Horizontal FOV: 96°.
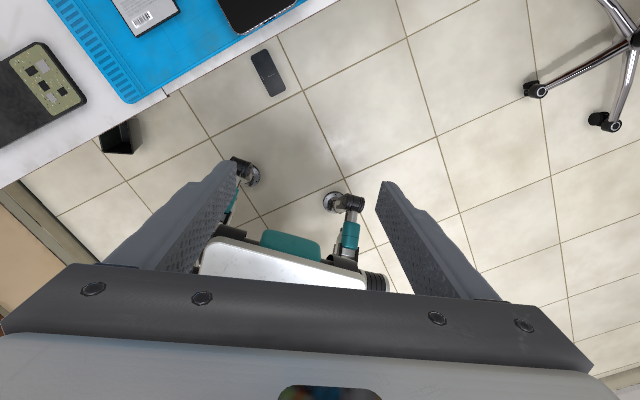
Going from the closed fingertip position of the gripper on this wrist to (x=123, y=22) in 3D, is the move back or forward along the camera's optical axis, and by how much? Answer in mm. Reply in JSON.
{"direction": "forward", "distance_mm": 91}

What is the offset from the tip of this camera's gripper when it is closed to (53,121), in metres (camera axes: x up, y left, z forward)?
(0.082, 0.303, 0.131)

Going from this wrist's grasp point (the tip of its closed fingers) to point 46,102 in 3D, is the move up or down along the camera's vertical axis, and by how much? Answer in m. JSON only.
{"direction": "up", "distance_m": 0.099}

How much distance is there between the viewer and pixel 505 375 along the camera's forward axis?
6.1cm

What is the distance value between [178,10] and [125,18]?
0.179 ft

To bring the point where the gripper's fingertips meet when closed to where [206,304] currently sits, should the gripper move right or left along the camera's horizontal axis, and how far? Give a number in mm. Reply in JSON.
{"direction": "left", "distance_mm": 18}

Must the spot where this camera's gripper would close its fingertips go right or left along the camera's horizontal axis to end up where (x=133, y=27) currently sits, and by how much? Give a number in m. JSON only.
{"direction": "left", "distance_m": 0.183}

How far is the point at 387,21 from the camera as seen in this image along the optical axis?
0.986m

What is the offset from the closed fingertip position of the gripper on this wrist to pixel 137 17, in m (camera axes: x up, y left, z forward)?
(0.175, 0.177, 0.087)

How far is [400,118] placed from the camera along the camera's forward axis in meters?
1.122

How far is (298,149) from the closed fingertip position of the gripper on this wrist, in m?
0.971

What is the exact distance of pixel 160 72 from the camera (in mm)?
320

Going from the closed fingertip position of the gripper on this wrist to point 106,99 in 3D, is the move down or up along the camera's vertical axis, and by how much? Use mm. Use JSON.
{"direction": "up", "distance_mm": 105}

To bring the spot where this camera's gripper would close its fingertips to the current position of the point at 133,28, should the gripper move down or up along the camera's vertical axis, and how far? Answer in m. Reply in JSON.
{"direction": "up", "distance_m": 0.167}

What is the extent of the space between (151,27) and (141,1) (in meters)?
0.023

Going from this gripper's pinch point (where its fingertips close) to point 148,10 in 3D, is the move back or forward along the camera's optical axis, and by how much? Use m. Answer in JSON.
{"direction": "forward", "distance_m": 0.085}

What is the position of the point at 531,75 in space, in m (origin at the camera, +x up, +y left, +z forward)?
(0.461, -0.782, 1.076)

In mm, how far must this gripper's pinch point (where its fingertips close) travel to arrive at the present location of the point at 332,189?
1028

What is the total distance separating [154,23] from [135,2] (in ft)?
0.075

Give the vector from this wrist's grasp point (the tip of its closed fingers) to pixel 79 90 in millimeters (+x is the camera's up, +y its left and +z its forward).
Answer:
(113, 260, 116)
